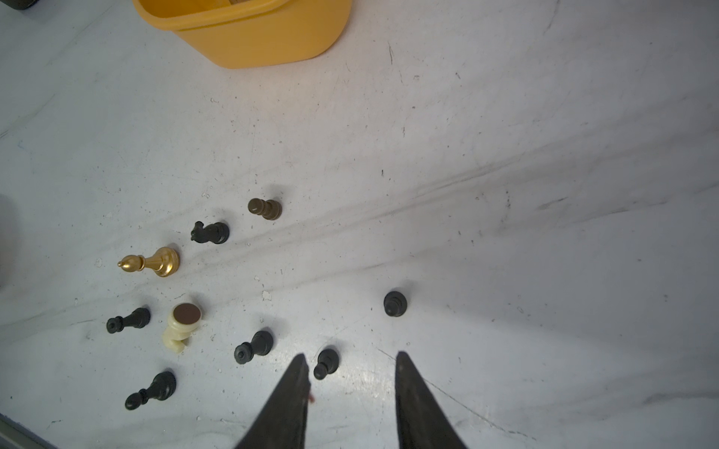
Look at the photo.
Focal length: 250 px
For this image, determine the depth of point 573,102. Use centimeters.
approx. 15.6 centimeters
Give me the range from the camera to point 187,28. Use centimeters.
approx. 17.2 centimeters
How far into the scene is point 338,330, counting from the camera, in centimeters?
approx. 18.4 centimeters
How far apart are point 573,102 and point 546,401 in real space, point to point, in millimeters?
approx. 169 millimeters
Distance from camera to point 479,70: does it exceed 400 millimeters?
no
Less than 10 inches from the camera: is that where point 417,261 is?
yes
